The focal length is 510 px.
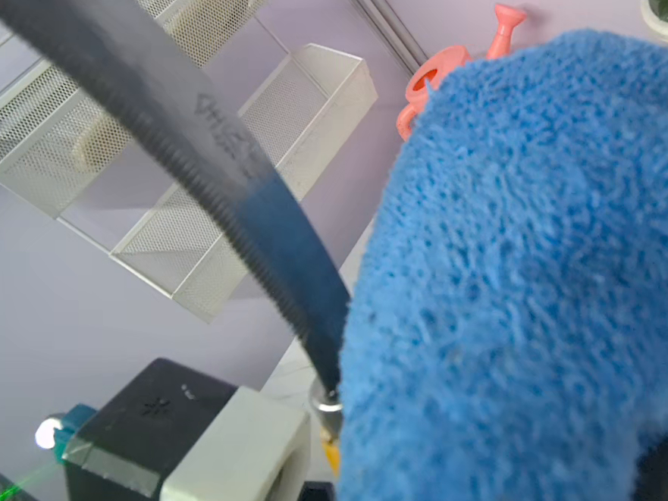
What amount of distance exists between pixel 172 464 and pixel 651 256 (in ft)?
0.363

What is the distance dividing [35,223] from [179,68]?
2.041 feet

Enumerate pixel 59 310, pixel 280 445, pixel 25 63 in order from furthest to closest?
pixel 59 310
pixel 25 63
pixel 280 445

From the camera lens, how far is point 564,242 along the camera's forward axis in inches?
2.06

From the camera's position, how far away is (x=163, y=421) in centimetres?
13.7

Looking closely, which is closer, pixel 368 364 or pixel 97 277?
pixel 368 364

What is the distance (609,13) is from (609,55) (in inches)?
22.93

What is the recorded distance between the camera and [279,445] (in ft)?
0.433

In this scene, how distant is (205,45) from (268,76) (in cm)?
16.1

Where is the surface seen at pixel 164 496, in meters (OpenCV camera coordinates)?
(-0.032, 0.046, 0.122)

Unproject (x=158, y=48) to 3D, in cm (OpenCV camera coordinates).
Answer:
(-2.2, -2.6, 7.3)

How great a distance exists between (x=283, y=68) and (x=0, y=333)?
0.406m

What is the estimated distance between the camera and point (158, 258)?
0.660 meters

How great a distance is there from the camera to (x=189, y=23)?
1.740 ft

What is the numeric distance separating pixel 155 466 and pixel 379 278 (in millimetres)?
87

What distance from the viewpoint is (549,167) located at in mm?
56

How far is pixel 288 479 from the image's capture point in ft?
0.458

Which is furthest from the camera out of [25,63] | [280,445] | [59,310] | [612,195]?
[59,310]

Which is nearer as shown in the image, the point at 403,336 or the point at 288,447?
the point at 403,336

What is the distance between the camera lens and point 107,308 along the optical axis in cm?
67.1

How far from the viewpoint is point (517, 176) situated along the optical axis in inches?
2.26

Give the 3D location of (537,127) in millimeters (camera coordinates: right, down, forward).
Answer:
(26, -15, 60)

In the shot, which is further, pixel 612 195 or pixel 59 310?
pixel 59 310
